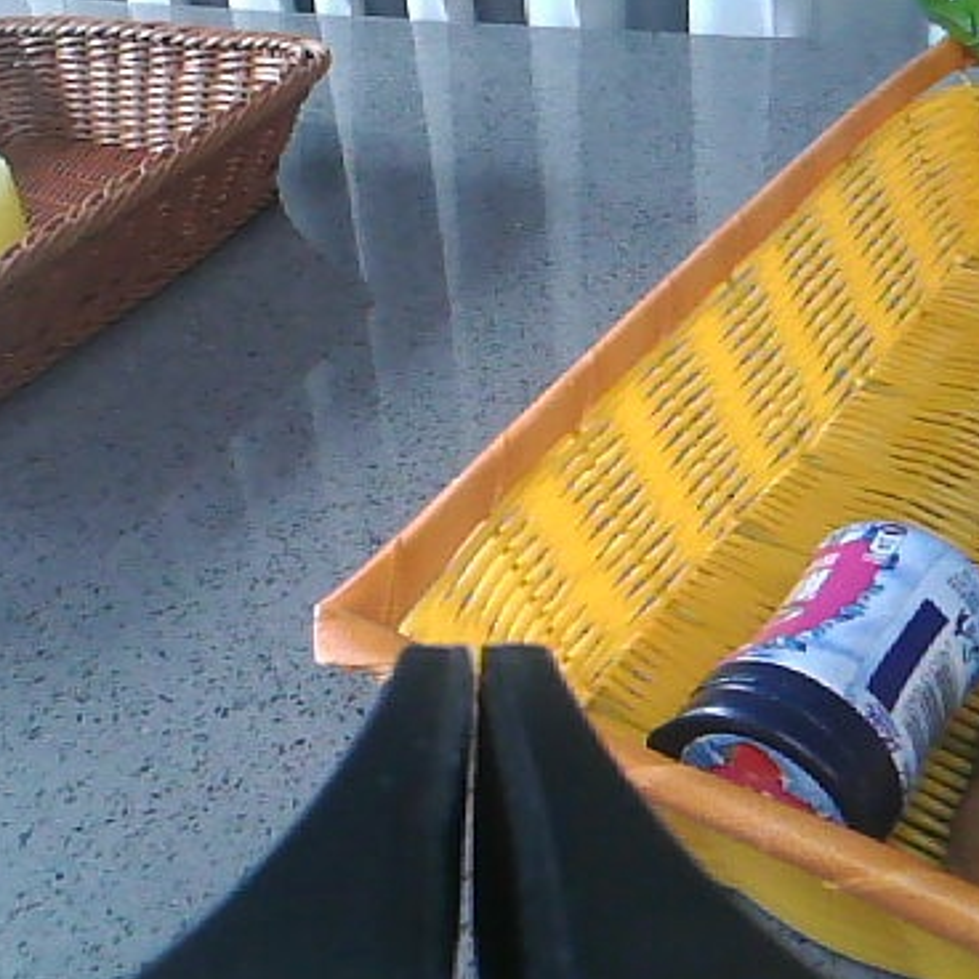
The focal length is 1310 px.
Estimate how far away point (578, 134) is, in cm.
67.3
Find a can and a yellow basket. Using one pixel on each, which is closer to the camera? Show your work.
Can: at (828, 716), depth ≈ 26.6 cm
Yellow basket: at (887, 344), depth ≈ 45.5 cm
Compare the depths: 26.6 < 45.5
Closer: can
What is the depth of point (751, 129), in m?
0.65
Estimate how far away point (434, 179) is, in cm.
64.8
